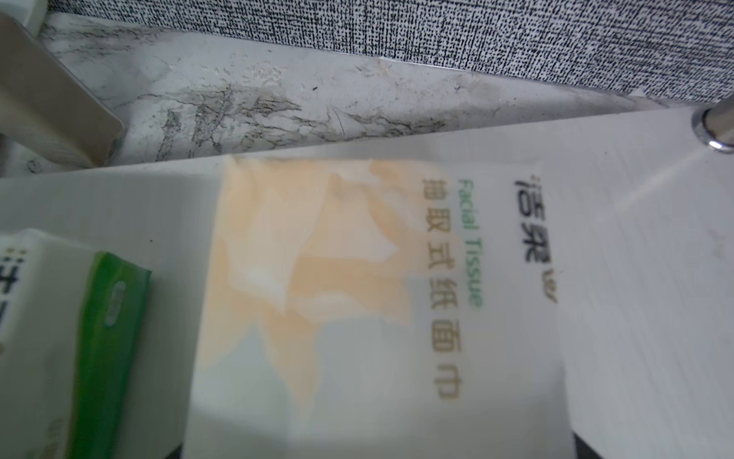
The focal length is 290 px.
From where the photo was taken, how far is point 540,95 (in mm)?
258

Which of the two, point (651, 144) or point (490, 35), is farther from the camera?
point (490, 35)

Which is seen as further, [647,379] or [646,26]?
[646,26]

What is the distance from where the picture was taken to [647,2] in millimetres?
245

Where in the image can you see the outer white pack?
(22, 338)

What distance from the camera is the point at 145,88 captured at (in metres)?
0.257

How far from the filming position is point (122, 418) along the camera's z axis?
11.1 centimetres

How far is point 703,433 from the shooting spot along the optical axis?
0.100m

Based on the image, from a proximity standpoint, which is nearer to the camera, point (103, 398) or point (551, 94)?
point (103, 398)

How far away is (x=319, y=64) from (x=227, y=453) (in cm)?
27.8

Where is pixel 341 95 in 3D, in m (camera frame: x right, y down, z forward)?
(-0.021, -0.107, 0.255)

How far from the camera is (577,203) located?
14.0cm

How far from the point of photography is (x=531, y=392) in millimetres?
54

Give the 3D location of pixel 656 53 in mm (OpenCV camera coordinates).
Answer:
(270, -154, 267)

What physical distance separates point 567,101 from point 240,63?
0.957 feet

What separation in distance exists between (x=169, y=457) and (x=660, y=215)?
0.686 ft

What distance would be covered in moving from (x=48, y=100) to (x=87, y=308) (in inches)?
6.37

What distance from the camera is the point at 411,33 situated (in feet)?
0.899
